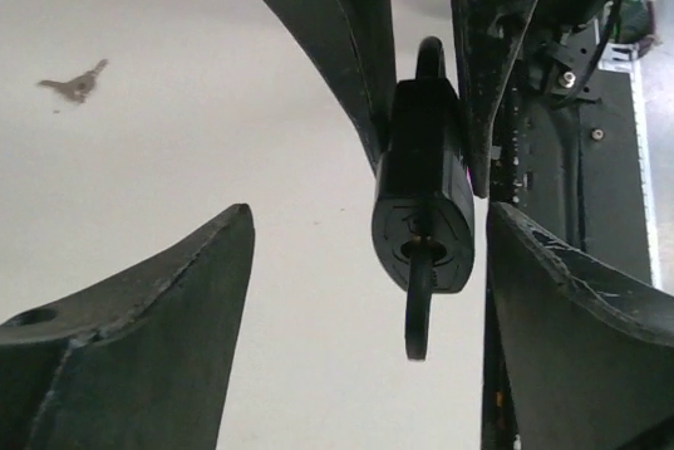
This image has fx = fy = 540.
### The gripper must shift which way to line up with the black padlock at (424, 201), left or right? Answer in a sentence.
Relative to my fingers, the black padlock at (424, 201) is on my right.

